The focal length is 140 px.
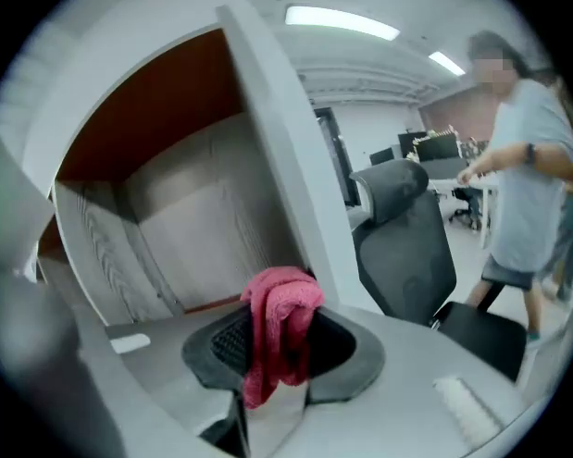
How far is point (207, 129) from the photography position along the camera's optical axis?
166mm

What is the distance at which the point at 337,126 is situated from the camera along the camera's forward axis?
269.8 cm

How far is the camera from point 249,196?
19.7 cm

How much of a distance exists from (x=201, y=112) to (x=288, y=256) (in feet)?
0.796

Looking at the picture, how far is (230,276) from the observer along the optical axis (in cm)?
21.9

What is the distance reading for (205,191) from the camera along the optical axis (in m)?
0.187

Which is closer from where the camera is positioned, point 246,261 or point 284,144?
point 284,144

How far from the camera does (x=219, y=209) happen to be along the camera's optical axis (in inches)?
7.70

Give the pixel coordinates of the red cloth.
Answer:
(277, 330)

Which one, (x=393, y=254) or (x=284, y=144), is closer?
(x=284, y=144)

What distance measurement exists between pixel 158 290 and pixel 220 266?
0.126m

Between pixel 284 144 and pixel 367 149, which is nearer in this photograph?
pixel 284 144

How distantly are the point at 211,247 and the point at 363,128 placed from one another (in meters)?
3.998

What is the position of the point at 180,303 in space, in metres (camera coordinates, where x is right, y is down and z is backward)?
(-0.203, 0.144, -0.210)

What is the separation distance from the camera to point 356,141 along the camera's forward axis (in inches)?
108.67

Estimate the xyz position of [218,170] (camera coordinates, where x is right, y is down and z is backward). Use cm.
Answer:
(-9.8, -8.5, -18.3)

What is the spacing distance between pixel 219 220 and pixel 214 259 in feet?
0.215

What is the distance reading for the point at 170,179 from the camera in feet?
0.574
